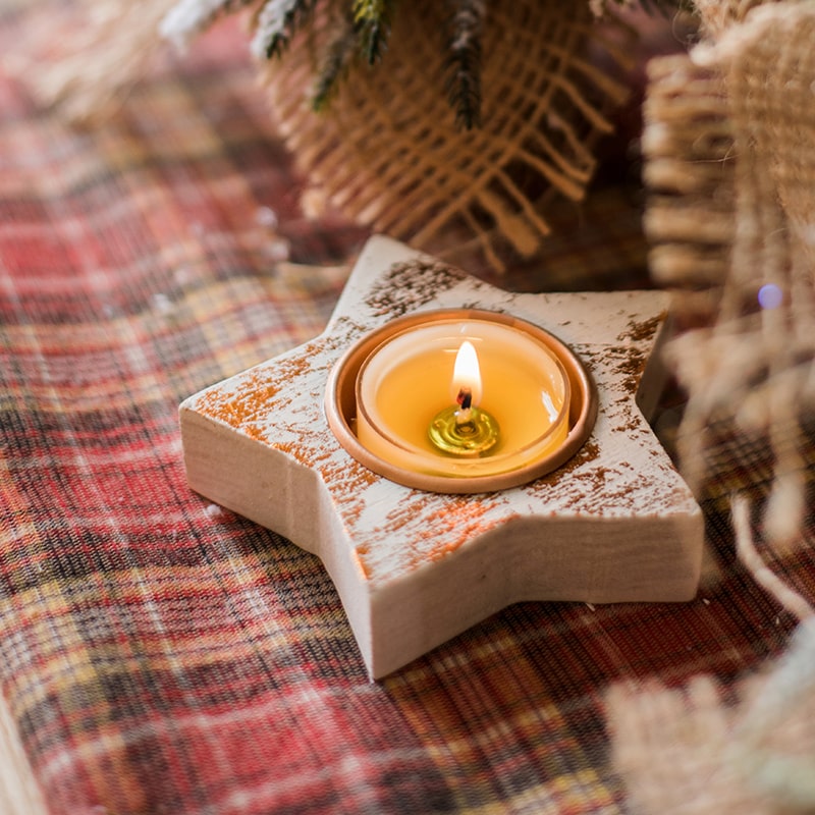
does the camera sit more than 60 centimetres from the metal candle cup
Yes or no? No.
does the point at (225,86) sit closer to the lens than the wooden star candleholder does
Yes or no? No.
how far the metal candle cup at (422,385) from the wooden star candleholder at (425,523)
In centimeters, please. Number only. 4.2
The point at (178,108) is how far from the camera (centimeters)? Number only. 41.3
camera distance: the point at (443,648) less than the point at (204,112)? Yes or no? Yes.
